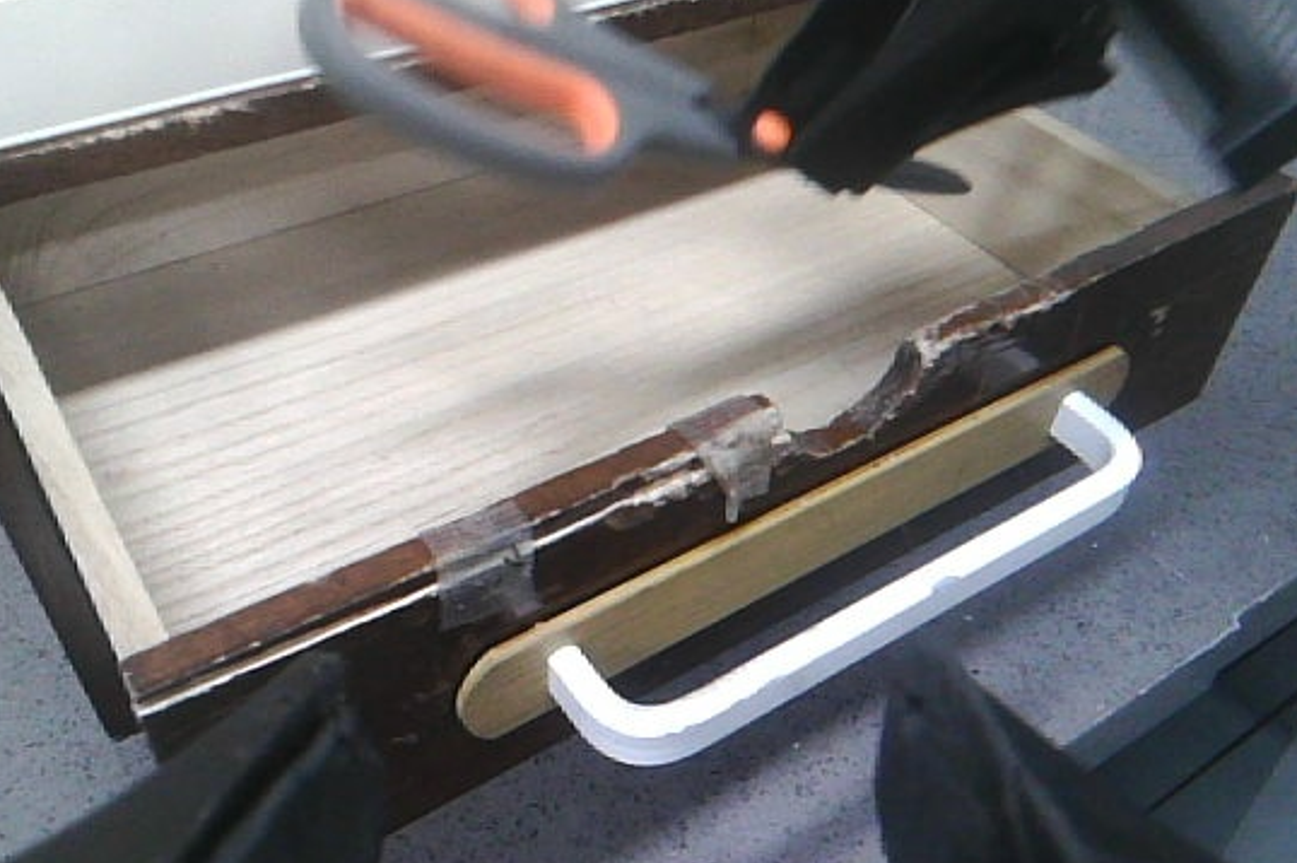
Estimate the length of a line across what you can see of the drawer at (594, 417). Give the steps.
True span ≈ 36.2 cm
Opposite edges: (19, 548), (1258, 268)
Span in the image = √((1258 − 19)² + (548 − 268)²) = 1270 px
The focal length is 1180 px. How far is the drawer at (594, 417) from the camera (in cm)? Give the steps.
Distance = focal length × true span ÷ span in the image = 1180 × 36.2 ÷ 1270 = 33.6 cm
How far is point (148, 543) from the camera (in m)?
0.31
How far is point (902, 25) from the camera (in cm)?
26.9
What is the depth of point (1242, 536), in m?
0.48
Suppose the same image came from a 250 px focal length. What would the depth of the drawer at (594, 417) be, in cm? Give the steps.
Distance = focal length × true span ÷ span in the image = 250 × 36.2 ÷ 1270 = 7.1 cm
